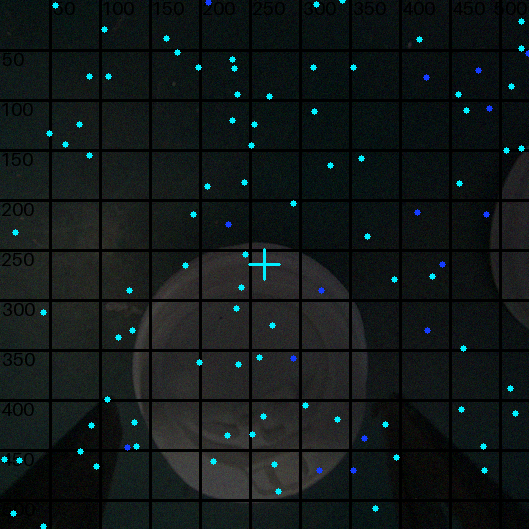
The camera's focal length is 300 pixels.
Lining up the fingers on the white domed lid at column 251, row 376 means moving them 2 millimeters to the right and 10 millimeters up.
